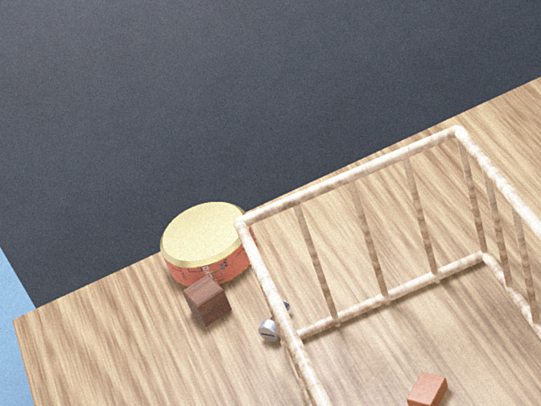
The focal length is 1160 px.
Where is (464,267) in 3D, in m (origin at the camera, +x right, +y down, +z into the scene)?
(0.163, 0.054, 0.971)

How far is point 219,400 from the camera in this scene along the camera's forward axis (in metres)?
0.94

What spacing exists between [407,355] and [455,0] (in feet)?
1.83

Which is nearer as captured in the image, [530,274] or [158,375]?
[530,274]

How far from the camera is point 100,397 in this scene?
98.2 cm

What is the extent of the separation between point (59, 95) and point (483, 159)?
0.55 metres

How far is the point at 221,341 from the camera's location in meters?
0.99

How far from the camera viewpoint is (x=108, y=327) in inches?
41.15

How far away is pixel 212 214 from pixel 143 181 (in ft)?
0.93

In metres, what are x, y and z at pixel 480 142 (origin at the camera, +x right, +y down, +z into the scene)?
(0.198, -0.057, 1.096)

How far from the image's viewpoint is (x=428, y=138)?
887mm

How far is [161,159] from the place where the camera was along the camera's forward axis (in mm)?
1324

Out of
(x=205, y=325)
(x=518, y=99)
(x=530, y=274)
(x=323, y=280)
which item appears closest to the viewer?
(x=530, y=274)

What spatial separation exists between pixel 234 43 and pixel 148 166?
0.17 metres

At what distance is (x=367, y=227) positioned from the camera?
0.92 metres

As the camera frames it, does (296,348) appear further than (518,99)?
No

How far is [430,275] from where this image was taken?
3.177 ft
